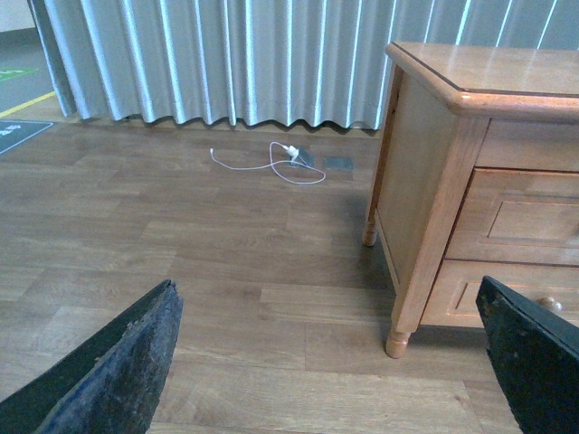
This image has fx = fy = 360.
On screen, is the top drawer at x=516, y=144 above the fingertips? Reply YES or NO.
YES.
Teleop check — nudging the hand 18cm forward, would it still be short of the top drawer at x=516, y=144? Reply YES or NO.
YES.
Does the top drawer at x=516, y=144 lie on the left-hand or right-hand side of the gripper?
right
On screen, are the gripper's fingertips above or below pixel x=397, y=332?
Above.
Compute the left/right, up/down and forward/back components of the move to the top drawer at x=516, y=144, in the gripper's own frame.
26.1cm to the right, then 6.6cm down, then 33.7cm forward.
